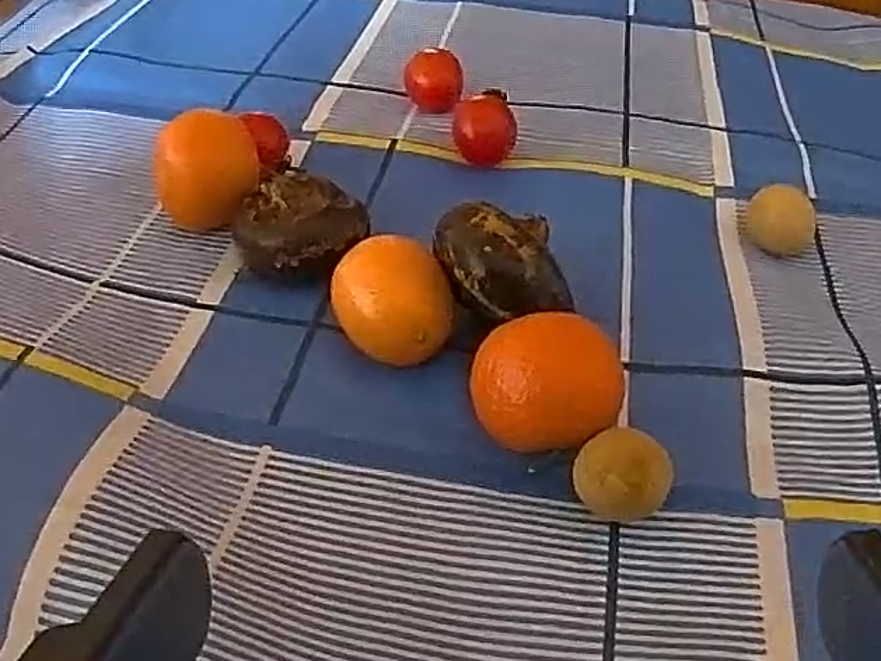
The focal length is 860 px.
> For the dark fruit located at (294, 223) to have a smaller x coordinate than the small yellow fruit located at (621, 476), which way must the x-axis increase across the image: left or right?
Right.
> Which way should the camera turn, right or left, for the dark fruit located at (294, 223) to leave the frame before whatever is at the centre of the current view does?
Right.
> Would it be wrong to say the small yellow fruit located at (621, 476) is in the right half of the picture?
No.
